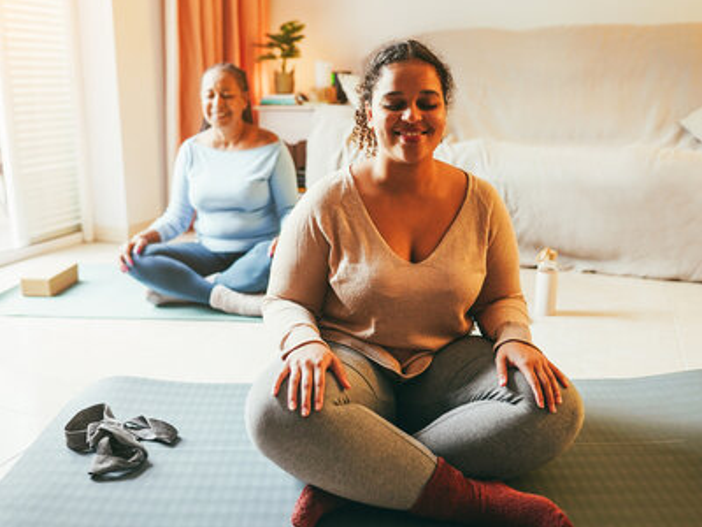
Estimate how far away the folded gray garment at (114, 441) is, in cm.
135.8
